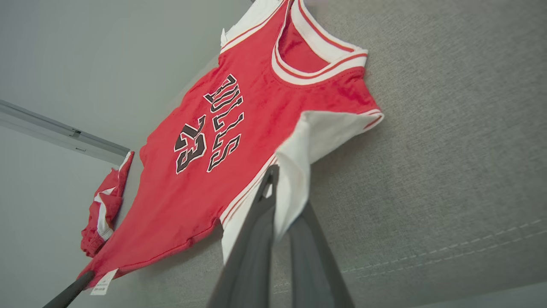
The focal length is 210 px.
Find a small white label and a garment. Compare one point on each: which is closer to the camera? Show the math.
Small white label: at (101, 287), depth ≈ 24.7 cm
Garment: at (97, 232), depth ≈ 44.1 cm
Compare the depths: 24.7 < 44.1
Answer: small white label
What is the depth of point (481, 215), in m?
0.120
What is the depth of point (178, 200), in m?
0.300
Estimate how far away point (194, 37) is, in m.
0.718
